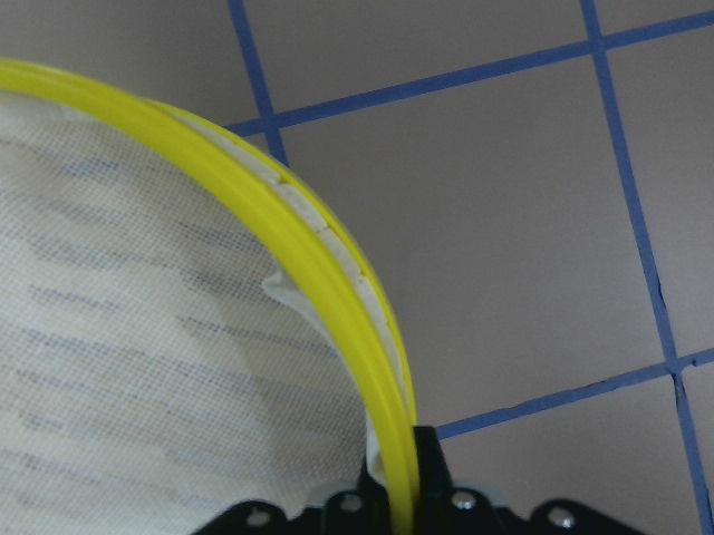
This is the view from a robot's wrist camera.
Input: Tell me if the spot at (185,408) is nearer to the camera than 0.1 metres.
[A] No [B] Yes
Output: [A]
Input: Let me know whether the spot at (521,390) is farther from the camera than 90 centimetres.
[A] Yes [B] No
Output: [B]
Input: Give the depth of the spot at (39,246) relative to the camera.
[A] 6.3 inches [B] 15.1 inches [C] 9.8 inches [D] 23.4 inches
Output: [A]
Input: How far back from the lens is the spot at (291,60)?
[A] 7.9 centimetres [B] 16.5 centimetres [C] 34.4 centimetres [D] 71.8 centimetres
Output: [C]
